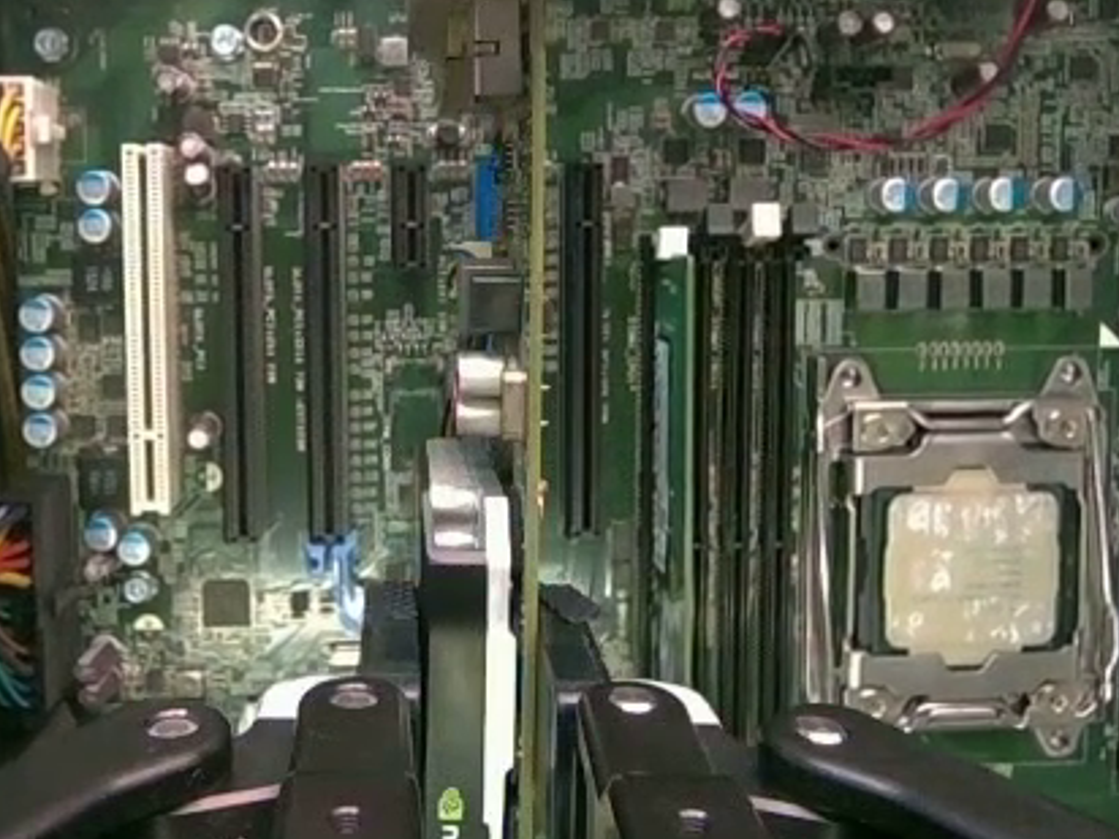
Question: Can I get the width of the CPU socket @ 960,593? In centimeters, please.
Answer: It's about 7.6 centimeters across.

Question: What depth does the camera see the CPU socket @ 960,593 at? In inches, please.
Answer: Around 10.2 inches.

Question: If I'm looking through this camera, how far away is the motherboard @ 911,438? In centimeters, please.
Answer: Its depth is about 26.0 centimeters.

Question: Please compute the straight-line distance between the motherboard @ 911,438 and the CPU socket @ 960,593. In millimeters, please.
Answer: That's roughly 40 millimeters.

